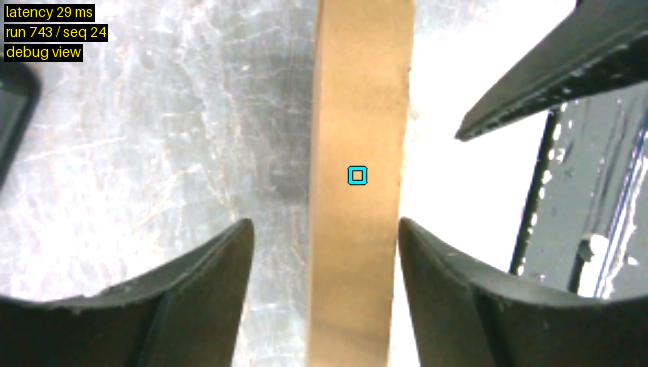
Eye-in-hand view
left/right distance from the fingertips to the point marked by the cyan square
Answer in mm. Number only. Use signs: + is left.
-12
